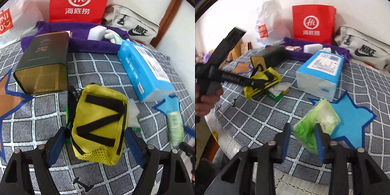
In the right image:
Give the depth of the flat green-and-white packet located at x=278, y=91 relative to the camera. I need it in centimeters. 22.3 cm
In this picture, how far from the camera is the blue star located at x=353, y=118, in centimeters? 15.3 cm
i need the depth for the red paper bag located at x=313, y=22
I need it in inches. 14.5 in
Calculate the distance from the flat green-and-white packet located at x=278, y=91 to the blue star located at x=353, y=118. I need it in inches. 7.1 in
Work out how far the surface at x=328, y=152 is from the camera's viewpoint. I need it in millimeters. 60 mm
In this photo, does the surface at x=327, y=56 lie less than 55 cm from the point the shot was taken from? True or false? True
